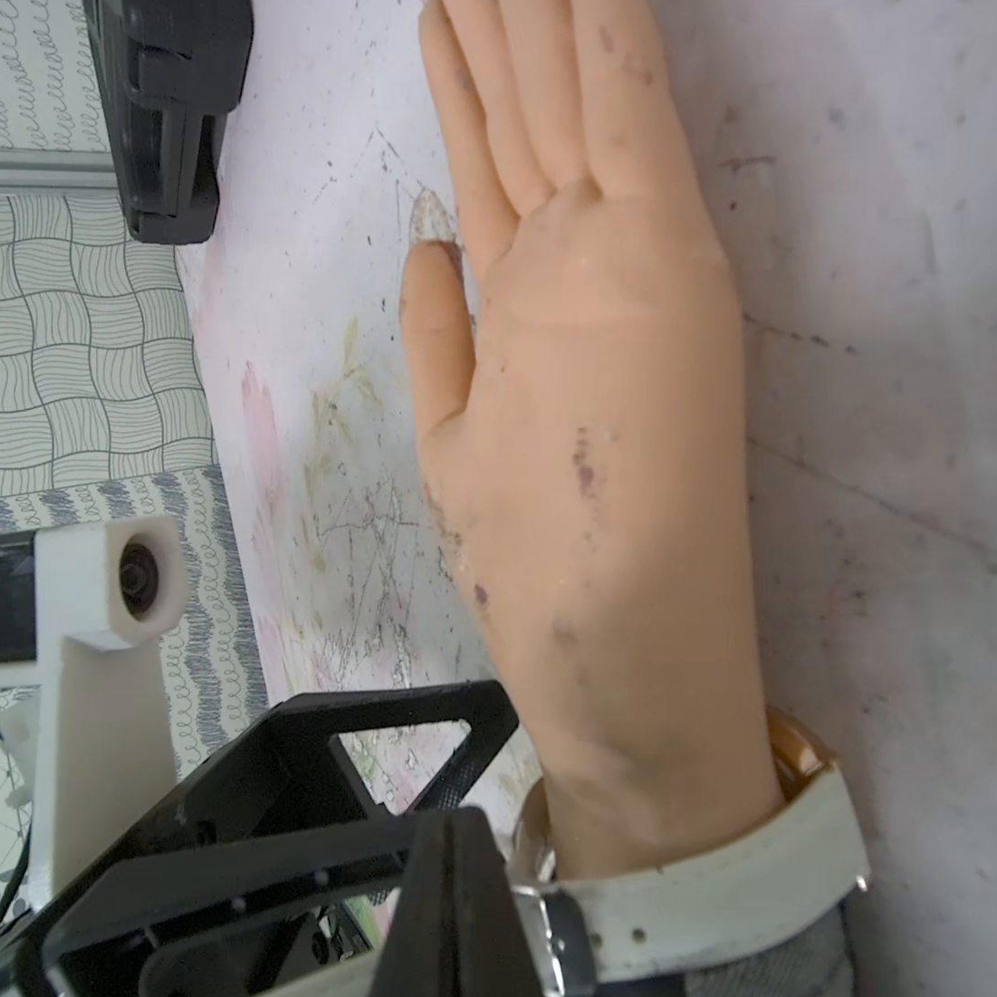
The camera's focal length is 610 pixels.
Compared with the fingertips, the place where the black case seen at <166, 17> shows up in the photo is higher.
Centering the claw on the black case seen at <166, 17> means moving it 142 millimetres left and 153 millimetres up.
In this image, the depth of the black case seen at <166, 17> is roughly 303 millimetres.
